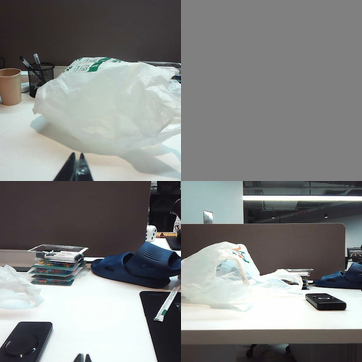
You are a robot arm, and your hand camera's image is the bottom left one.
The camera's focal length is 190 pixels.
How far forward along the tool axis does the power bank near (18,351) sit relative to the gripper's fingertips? approx. 0.145 metres
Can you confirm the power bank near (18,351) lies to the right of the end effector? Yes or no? no
